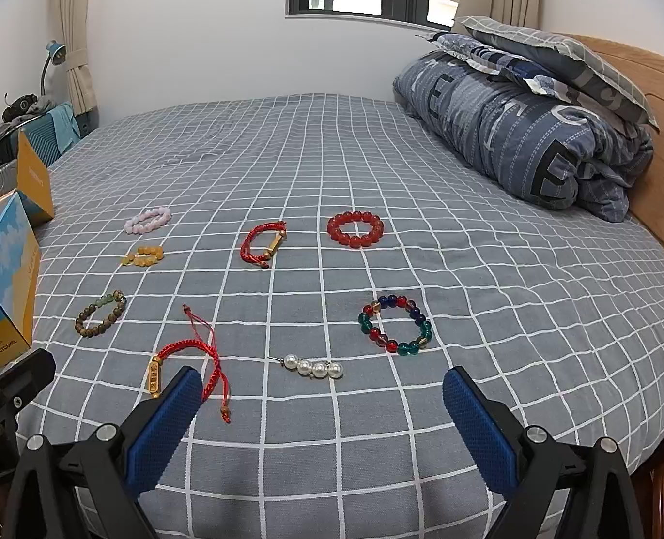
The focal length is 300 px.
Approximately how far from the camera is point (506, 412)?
2.94 inches

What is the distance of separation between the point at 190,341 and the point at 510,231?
0.43 metres

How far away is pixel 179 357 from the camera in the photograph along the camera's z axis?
0.21m

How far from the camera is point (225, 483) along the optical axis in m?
0.14

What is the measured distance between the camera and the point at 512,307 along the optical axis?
0.27 metres

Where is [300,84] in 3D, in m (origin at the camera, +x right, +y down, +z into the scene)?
(-0.126, -0.777, 1.076)

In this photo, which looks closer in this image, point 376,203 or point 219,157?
point 376,203

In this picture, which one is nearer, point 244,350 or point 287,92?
point 244,350

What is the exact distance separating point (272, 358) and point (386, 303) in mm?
117

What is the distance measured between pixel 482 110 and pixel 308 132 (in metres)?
0.50

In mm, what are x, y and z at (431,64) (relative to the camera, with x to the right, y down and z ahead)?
(347, -723, 821)

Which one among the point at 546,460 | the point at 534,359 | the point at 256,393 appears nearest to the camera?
the point at 546,460

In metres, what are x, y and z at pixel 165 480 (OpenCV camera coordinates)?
(-0.106, 0.133, 0.133)

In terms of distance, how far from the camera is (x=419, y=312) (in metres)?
0.27

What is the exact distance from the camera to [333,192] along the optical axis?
0.48m

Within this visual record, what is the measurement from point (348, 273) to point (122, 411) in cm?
24.8

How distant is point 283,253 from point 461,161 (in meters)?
0.64

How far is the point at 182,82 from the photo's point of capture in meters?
1.00

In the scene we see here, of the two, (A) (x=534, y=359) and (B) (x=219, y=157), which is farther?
(B) (x=219, y=157)

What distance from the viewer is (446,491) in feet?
0.46

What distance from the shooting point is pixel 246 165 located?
604 mm

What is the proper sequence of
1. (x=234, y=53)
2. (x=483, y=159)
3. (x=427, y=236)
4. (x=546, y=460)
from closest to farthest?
(x=546, y=460)
(x=427, y=236)
(x=483, y=159)
(x=234, y=53)

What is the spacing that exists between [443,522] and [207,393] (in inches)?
7.25
